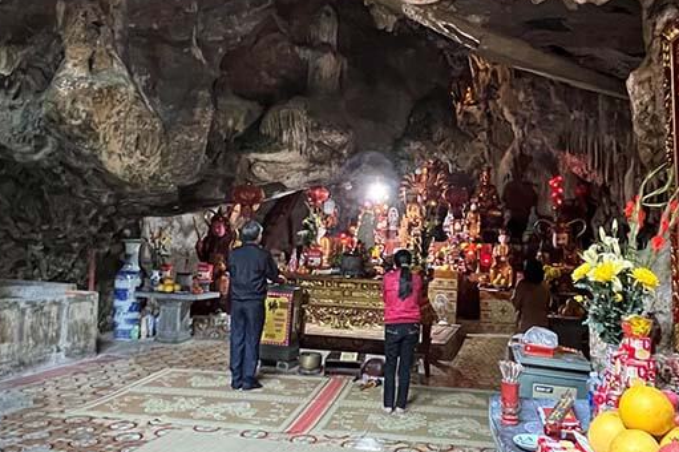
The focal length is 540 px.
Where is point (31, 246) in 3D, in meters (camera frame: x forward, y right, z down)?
(9.38, -4.86, 0.26)

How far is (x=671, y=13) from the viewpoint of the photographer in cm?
315

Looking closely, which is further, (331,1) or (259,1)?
(331,1)

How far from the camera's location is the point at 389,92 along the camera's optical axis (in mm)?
11938

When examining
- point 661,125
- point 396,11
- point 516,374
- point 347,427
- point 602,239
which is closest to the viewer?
point 516,374

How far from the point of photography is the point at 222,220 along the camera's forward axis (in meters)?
12.2

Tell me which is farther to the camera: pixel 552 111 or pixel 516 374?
pixel 552 111

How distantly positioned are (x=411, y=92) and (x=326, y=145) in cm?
278

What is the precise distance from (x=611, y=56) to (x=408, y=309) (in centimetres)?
317

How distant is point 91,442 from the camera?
4.44m

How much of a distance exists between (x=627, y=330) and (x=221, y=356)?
647 centimetres

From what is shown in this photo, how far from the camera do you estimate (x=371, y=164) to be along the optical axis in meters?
13.4

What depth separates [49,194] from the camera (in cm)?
899

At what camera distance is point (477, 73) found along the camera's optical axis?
1004 centimetres

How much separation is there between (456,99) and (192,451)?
9.33 meters

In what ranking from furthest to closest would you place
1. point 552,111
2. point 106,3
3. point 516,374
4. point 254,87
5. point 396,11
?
point 254,87 → point 552,111 → point 106,3 → point 396,11 → point 516,374

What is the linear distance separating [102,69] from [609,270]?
6706 mm

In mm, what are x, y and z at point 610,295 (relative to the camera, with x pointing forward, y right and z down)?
(2551, 1358, 337)

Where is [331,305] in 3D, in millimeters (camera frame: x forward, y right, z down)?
(7116, -33, 982)

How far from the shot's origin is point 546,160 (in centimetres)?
1041

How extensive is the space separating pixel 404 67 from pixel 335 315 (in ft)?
23.2

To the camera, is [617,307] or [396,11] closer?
[617,307]

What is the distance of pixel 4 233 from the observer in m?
9.20
